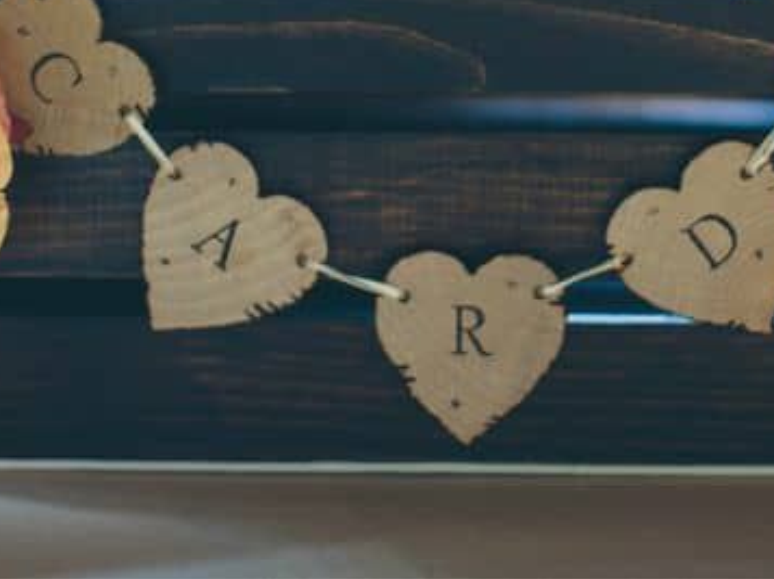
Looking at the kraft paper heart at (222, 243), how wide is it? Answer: Around 6 centimeters
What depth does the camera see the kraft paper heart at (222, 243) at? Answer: Around 96 centimeters
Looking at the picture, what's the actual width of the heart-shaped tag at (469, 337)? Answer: Around 6 centimeters
